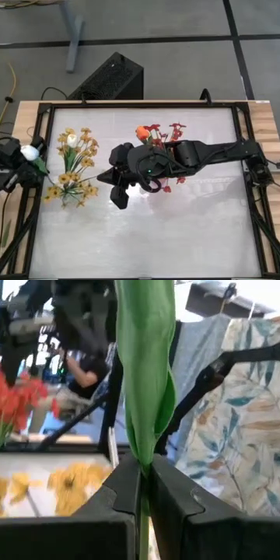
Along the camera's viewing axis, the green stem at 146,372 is 0.09 metres out.
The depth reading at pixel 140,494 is 0.08 metres.
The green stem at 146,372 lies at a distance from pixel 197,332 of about 3.05 metres.
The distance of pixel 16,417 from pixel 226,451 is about 2.41 metres.
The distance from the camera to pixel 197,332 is 2.90 metres.
